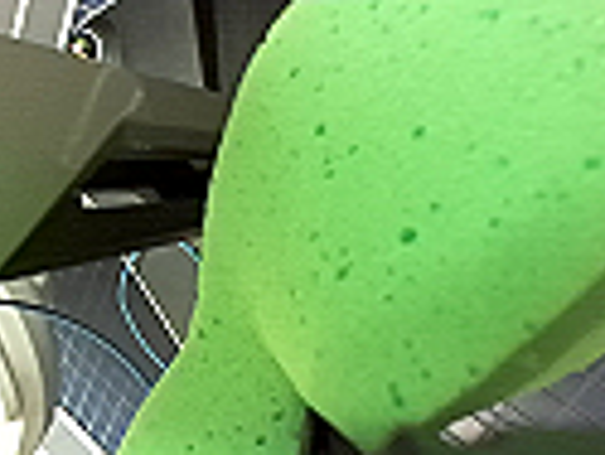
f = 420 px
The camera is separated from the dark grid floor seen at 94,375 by 981 mm.
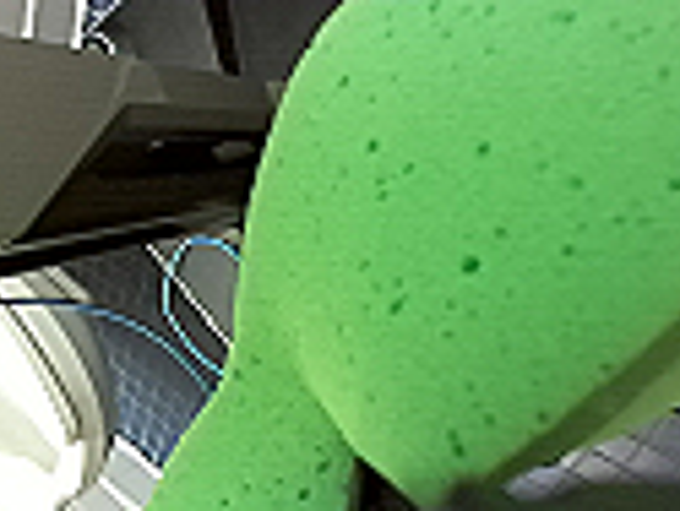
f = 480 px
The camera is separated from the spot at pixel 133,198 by 204 mm.
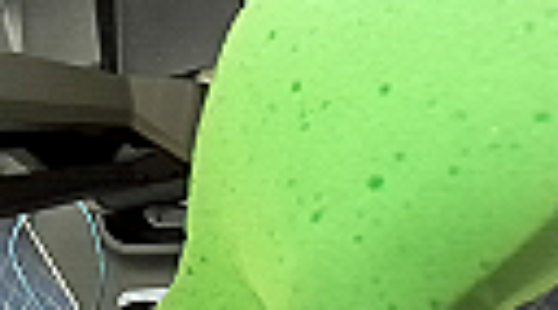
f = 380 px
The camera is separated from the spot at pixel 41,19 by 489 mm.
